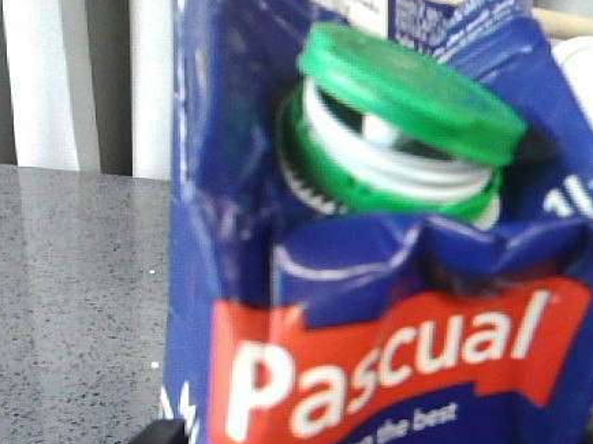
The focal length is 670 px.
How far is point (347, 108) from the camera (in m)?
0.078
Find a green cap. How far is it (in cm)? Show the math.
Location: (373, 74)
Edge pixels: (308, 42), (516, 144)
Size in the image = √((516 - 308)² + (144 - 42)²) = 232 px
Physical size ≈ 2.8 cm
Depth = focal length · physical size / size in the image = 670 · 2.8 / 232 = 8.1 cm
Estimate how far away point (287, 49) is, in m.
0.088
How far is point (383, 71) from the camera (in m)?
0.077
